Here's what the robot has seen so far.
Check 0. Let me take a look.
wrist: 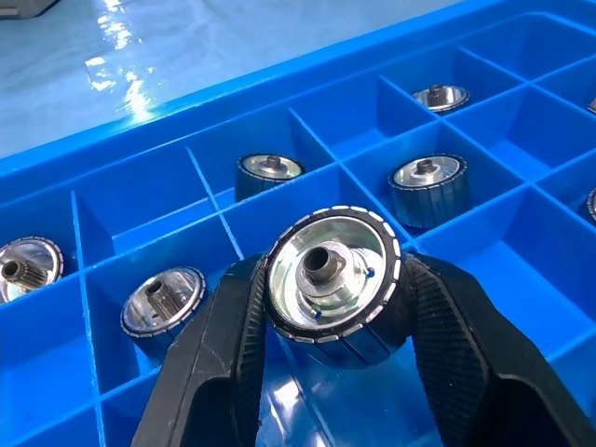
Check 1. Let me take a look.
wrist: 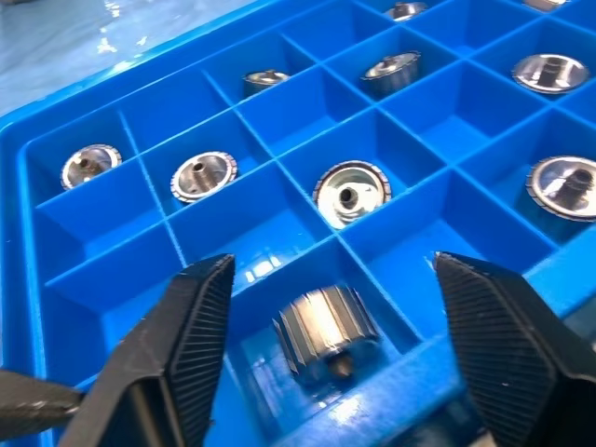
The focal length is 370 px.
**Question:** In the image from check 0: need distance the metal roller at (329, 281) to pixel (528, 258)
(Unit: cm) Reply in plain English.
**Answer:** It's about 10.9 cm.

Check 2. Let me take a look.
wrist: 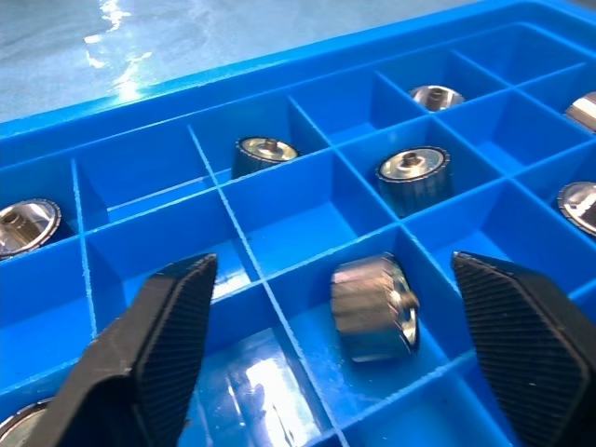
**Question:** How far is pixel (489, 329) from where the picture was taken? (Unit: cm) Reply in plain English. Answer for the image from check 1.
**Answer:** Roughly 7.6 cm from the viewpoint.

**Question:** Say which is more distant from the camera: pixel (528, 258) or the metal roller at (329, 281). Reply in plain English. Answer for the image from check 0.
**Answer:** The farther one is pixel (528, 258).

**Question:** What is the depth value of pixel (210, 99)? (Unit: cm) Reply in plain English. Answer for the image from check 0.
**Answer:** Roughly 16.1 cm.

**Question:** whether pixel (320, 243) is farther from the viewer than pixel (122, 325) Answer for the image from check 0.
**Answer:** nope

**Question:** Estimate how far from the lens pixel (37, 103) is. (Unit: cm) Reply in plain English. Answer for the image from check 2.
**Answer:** Looks like 27.5 cm.

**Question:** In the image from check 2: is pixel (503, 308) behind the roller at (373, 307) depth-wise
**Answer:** nope

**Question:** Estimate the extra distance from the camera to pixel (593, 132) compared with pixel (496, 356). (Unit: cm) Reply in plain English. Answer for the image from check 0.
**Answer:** Just about 9.5 cm.

